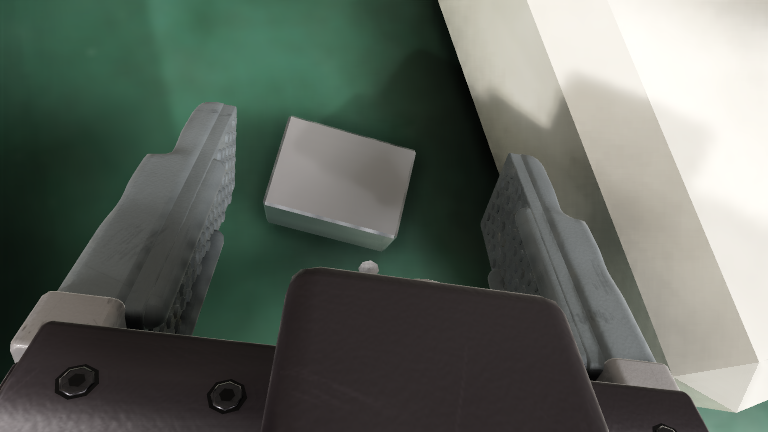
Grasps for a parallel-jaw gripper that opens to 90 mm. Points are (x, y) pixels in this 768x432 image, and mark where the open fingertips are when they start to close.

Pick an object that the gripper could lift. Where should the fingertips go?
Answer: [[318, 262], [354, 129]]

